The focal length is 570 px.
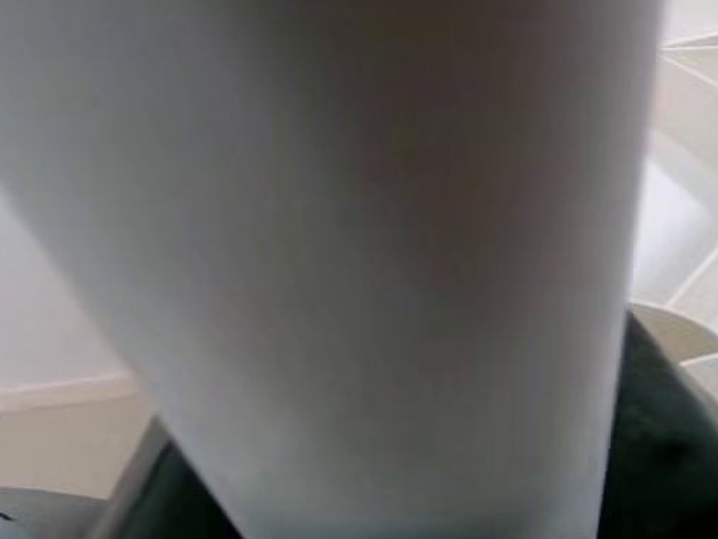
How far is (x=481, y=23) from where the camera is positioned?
39mm

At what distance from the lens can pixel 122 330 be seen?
2.28 inches

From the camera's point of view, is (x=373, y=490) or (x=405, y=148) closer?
(x=405, y=148)

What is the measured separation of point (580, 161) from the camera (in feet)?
0.152

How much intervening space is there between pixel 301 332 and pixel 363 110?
0.022 m

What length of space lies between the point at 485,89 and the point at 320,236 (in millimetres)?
17

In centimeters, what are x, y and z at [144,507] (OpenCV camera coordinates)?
(-2.5, 2.8, 6.7)

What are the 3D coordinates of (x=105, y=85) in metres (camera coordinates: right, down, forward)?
(-0.019, -0.014, 0.042)

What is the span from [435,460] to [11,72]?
0.053 meters

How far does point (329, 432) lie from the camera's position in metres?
0.060

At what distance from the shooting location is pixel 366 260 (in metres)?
0.048

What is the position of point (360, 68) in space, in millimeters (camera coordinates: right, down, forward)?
(0, -14, 40)

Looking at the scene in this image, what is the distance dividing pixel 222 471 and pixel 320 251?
0.033 meters

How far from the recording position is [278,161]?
44 mm

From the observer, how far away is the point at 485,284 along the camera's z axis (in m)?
0.049

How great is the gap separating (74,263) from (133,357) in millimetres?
13

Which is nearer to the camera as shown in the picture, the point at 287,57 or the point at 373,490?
the point at 287,57

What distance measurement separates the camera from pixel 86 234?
50 mm

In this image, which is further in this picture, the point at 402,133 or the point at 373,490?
the point at 373,490

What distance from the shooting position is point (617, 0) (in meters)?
0.041

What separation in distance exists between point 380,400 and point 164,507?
31mm
